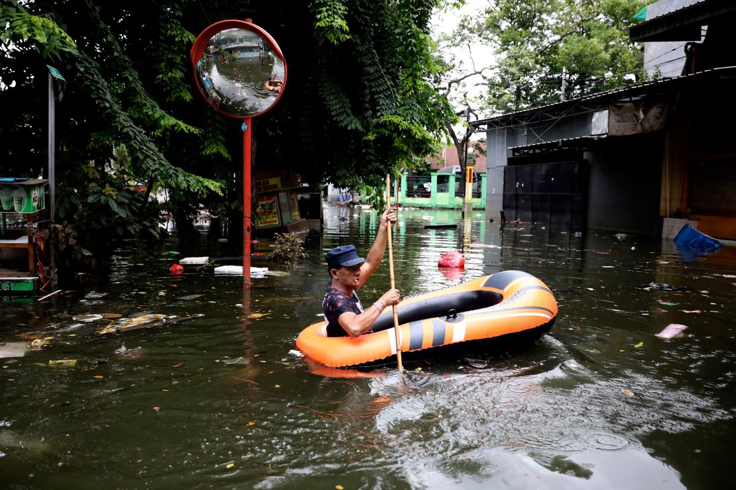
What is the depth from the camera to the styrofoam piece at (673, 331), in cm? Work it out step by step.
Edge pixels: (656, 335), (687, 326)
True size across the line of sight: about 33.7 cm
Size in pixels = sqrt((687 - 656)^2 + (335 - 326)^2) = 32 px
Focal length: about 570 px
Distance from the camera = focal length * true size / size in pixels = 570 * 33.7 / 32 = 600.3 cm
